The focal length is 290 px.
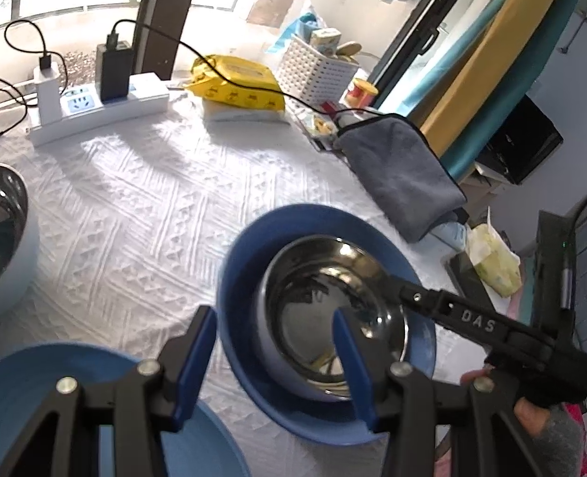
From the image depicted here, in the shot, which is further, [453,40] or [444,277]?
[453,40]

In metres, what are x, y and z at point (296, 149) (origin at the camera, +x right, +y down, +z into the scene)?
(0.006, -0.125, 0.393)

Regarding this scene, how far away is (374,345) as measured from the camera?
9.3cm

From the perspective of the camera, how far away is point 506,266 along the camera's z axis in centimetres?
41.3

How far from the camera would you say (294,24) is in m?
0.377

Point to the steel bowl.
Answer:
(333,319)

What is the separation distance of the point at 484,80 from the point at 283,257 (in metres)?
1.044

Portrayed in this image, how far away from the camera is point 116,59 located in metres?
0.228

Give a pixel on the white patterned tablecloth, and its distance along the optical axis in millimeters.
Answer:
(142, 220), 237 millimeters

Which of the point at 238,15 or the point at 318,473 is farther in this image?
the point at 238,15

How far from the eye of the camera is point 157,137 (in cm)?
29.8

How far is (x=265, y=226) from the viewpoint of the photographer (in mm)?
191

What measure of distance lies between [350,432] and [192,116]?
15.12 inches

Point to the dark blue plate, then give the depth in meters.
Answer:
(241, 267), 0.176 meters

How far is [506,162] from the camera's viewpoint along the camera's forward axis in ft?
4.242

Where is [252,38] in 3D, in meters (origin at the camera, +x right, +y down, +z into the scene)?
(-0.228, -1.217, 1.440)

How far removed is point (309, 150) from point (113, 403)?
1.288 ft

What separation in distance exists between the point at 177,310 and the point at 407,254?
0.293 m

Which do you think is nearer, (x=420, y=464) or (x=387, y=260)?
(x=420, y=464)

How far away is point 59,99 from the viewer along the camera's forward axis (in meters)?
0.201

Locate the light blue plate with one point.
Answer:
(15, 408)
